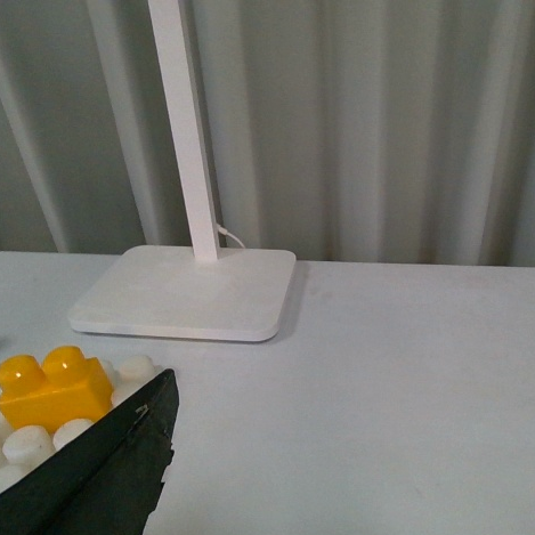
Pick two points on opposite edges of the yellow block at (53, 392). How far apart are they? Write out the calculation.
Physical span ≈ 4.7 cm
Opposite edges: (46, 356), (60, 425)
Span in the image = √((60 − 46)² + (425 − 356)²) = 70 px
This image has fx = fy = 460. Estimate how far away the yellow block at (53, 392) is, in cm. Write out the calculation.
Depth = focal length × physical span ÷ span in the image = 460 × 4.7 ÷ 70 = 30.9 cm
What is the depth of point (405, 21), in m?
0.471
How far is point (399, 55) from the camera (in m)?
0.488
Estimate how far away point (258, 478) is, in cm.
30.0
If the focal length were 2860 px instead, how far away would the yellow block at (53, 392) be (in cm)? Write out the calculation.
Depth = focal length × physical span ÷ span in the image = 2860 × 4.7 ÷ 70 = 192.0 cm
